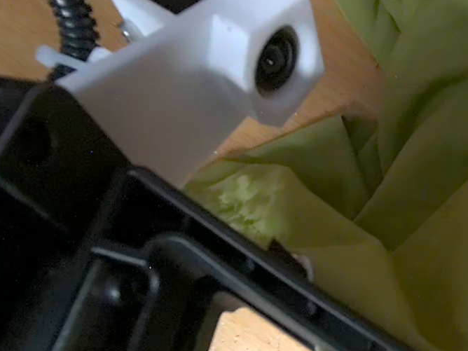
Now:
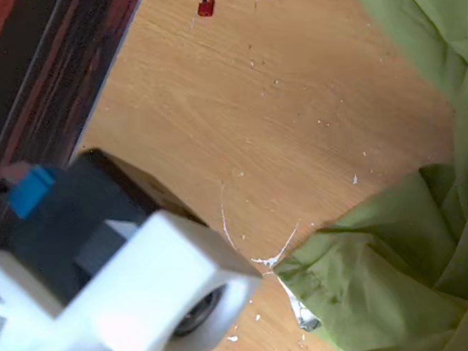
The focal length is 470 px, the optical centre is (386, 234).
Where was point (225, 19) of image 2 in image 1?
out of view
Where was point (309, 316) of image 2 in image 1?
hidden
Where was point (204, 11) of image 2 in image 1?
out of view
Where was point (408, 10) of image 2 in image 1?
out of view
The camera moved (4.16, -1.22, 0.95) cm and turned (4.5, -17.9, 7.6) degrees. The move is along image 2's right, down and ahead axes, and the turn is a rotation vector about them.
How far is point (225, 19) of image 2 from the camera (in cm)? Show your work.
Same point in image 1: out of view, so can't triangulate
Depth ≈ 47.2 cm
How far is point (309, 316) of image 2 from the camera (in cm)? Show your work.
Same point in image 1: hidden, so can't triangulate
Depth ≈ 36.9 cm
